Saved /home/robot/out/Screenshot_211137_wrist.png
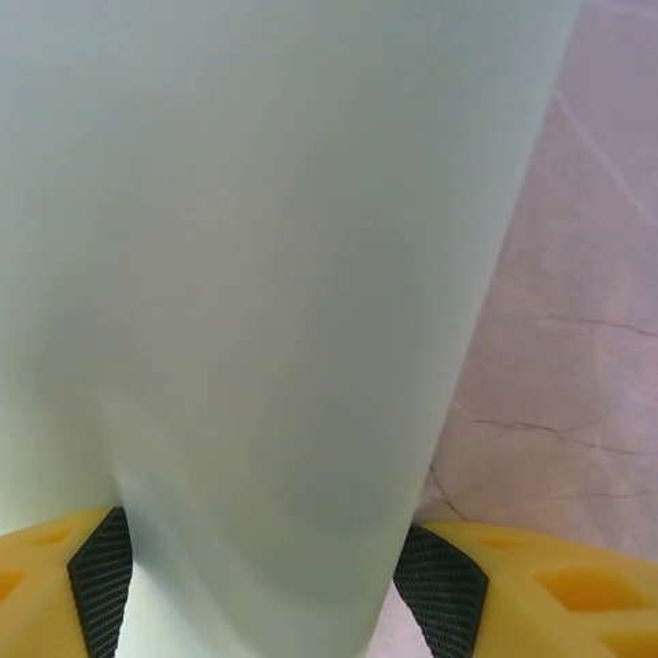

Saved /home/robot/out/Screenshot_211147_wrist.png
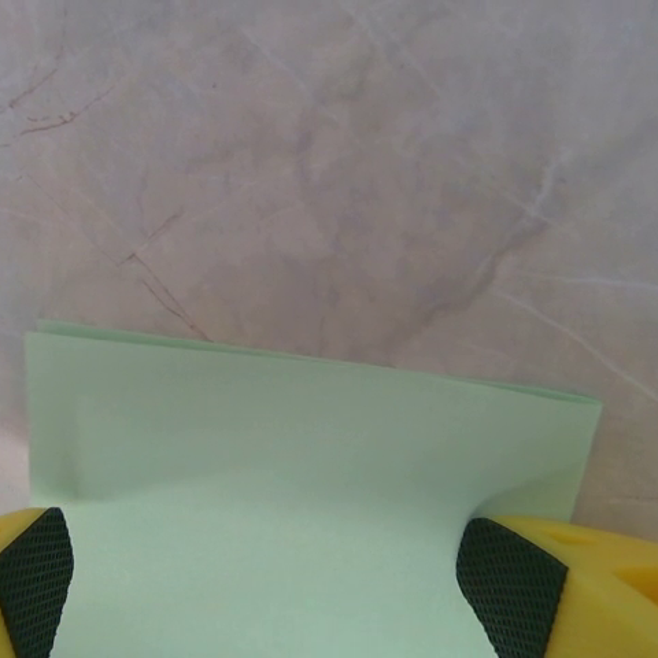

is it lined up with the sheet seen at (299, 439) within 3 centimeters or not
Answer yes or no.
yes
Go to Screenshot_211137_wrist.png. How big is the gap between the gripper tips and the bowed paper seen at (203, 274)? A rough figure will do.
approx. 5 centimeters
